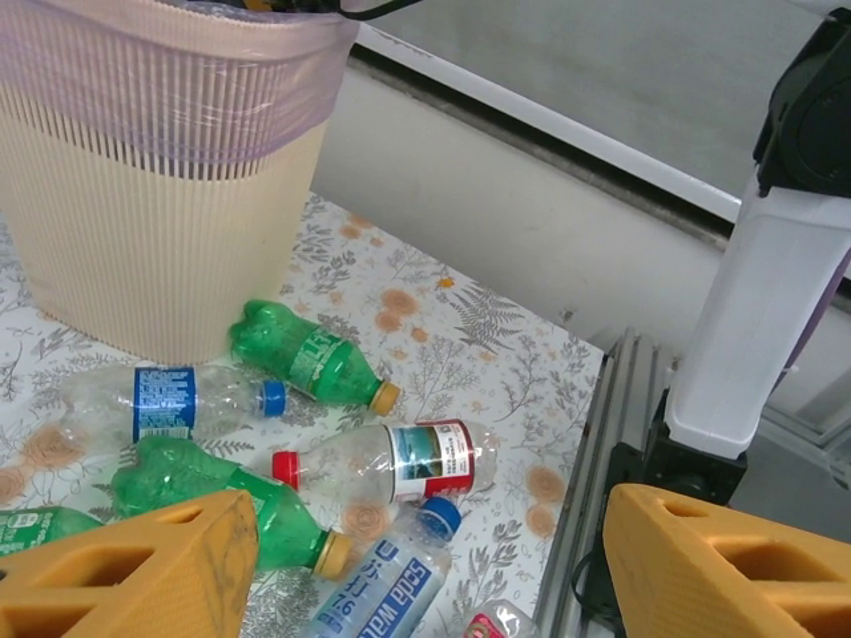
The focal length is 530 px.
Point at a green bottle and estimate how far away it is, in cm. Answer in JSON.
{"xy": [273, 339], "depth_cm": 46.6}
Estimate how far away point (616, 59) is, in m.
0.62
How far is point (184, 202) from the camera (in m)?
0.35
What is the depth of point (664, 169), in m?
0.65
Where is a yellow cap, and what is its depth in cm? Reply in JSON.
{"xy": [386, 398], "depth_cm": 46.4}
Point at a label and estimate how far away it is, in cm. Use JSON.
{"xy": [164, 391], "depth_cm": 38.2}
